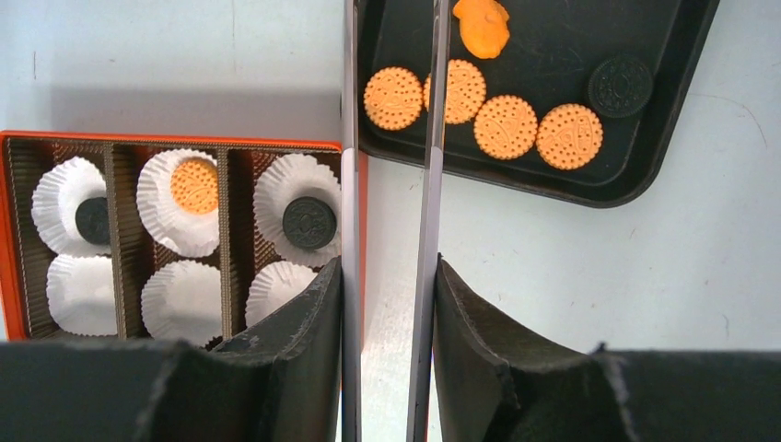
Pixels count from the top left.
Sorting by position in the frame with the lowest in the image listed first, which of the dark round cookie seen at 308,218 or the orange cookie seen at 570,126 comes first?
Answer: The dark round cookie.
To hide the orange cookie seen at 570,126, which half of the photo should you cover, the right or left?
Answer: Right.
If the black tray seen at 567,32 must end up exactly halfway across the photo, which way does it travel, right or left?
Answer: Left.
